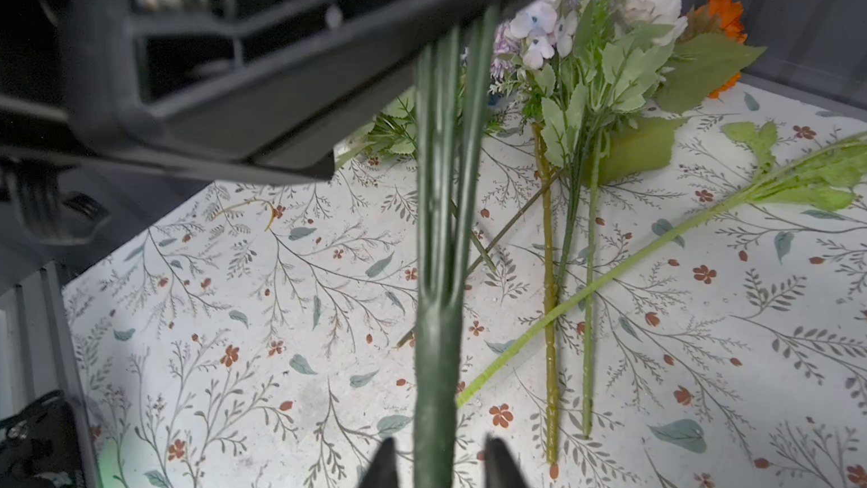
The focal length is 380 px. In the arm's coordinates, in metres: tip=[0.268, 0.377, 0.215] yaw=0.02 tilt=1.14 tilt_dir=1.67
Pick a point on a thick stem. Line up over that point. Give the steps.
Thick stem: at (434, 382)
Spot straight below the gripper: (439, 459)
Gap right in the image ≈ 0.005 m
Gap up in the image ≈ 0.006 m
Image right, in the arm's axes = (cos(yaw), sin(yaw)) = (cos(0.02), sin(0.02)) = (1.000, 0.020)
Image up, in the arm's axes = (-sin(yaw), cos(yaw)) = (-0.020, 1.000)
Move = gap right × image right + gap up × image up = 0.005 × (1.000, 0.020) + 0.006 × (-0.020, 1.000) = (0.005, 0.006) m
Goal = tip + move = (0.268, 0.377) + (0.005, 0.006) = (0.273, 0.383) m
Length of the move = √(0.005² + 0.006²) = 0.008 m
Lined up before moving (within 0.02 m)? 0.008 < 0.02, so yes
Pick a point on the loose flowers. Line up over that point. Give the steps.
Loose flowers: at (551, 364)
Spot straight below the gripper: (439, 459)
Gap right in the image ≈ 0.051 m
Gap up in the image ≈ 0.089 m
Image right, in the arm's axes = (cos(yaw), sin(yaw)) = (cos(0.02), sin(0.02)) = (1.000, 0.020)
Image up, in the arm's axes = (-sin(yaw), cos(yaw)) = (-0.020, 1.000)
Move = gap right × image right + gap up × image up = 0.051 × (1.000, 0.020) + 0.089 × (-0.020, 1.000) = (0.049, 0.090) m
Goal = tip + move = (0.268, 0.377) + (0.049, 0.090) = (0.317, 0.467) m
Length of the move = √(0.049² + 0.090²) = 0.102 m
Lined up before moving (within 0.02 m)? 0.102 ≥ 0.02, so no
